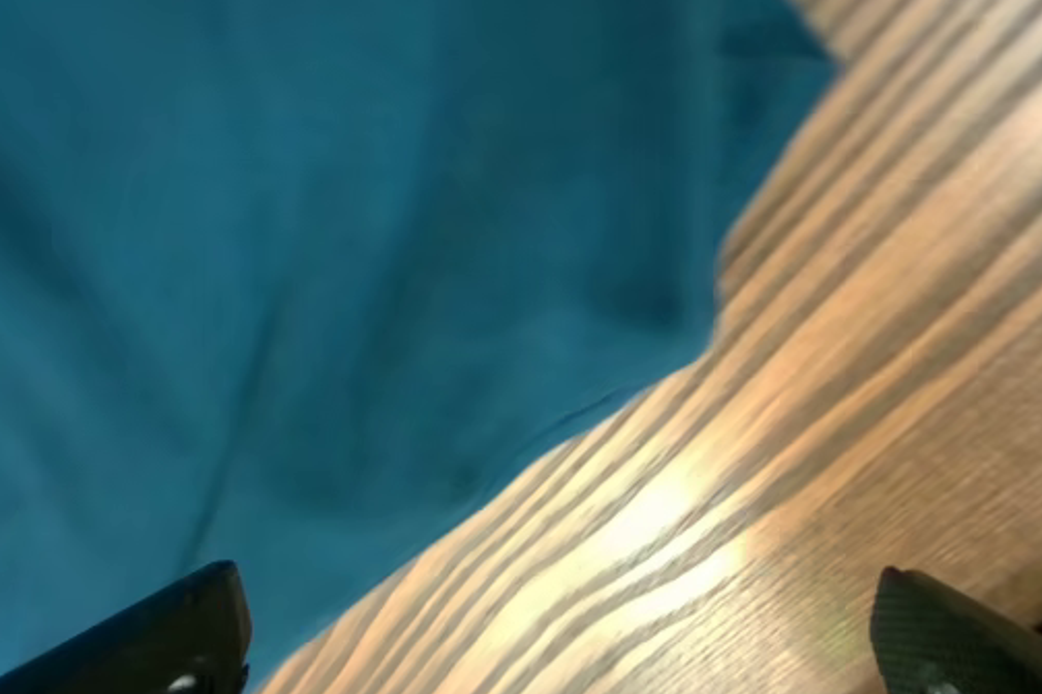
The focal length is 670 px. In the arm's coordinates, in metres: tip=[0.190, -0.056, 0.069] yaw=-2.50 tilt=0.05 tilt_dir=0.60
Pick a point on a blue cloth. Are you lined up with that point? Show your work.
Blue cloth: pixel (325, 209)
Going straight down, the gripper lands at: (591, 358)
Offset right in the image ≈ -0.062 m
Offset up in the image ≈ 0.037 m
Image right, in the arm's axes = (cos(yaw), sin(yaw)) = (cos(-2.50), sin(-2.50)) = (-0.801, -0.598)
Image up, in the arm's axes = (-sin(yaw), cos(yaw)) = (0.598, -0.801)
Move = offset right * image right + offset up * image up = -0.062 * (-0.801, -0.598) + 0.037 * (0.598, -0.801) = (0.072, 0.007) m
Goal = tip + move = (0.190, -0.056) + (0.072, 0.007) = (0.262, -0.049) m
Distance to move = sqrt(0.072^2 + 0.007^2) = 0.072 m
Lined up (within 0.02 m)? 0.072 >= 0.02, so no
